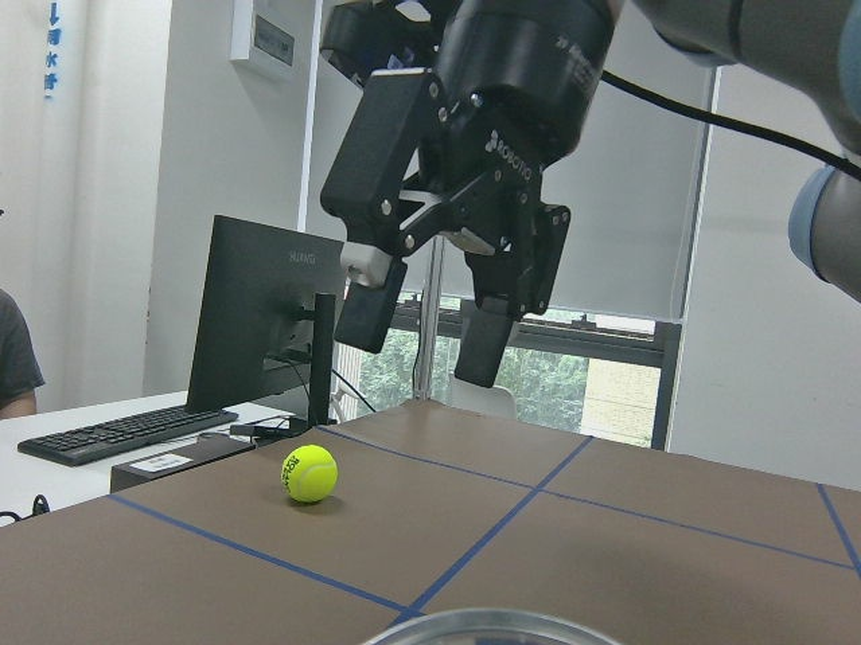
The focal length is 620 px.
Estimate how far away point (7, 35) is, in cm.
237.7
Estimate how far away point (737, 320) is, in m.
2.19
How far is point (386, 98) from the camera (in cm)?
22.8
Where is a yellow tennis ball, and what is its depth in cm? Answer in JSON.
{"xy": [310, 473], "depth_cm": 74.7}
